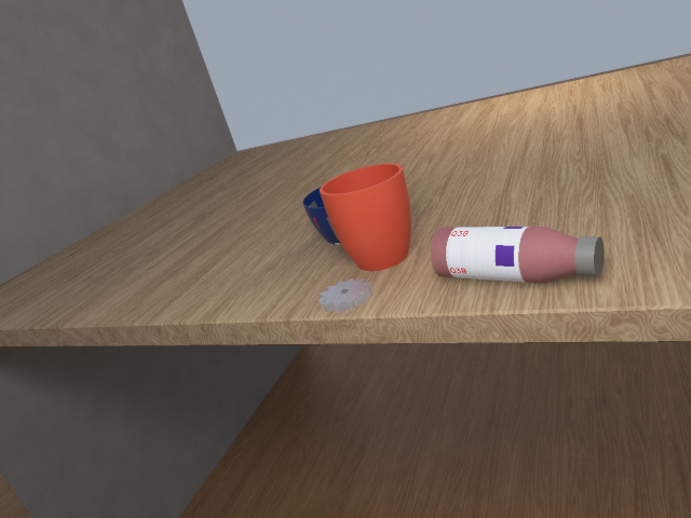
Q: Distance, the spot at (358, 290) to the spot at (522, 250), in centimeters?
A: 15 centimeters
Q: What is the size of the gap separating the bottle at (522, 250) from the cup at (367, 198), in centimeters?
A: 5 centimeters
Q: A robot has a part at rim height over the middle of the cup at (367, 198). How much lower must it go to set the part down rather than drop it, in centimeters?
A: 8 centimeters
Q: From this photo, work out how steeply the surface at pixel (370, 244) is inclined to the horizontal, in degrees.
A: 78 deg
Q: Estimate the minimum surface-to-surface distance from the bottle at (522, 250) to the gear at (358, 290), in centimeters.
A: 6 centimeters
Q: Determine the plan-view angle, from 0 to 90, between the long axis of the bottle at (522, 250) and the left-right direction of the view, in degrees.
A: 36 deg
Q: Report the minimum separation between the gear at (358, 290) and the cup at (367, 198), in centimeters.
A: 2 centimeters
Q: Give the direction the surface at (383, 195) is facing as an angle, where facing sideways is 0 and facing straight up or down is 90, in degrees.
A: 1 deg
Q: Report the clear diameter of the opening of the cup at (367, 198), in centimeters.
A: 8 centimeters
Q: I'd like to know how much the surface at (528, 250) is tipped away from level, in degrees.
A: 54 deg
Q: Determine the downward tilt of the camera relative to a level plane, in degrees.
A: 23 deg
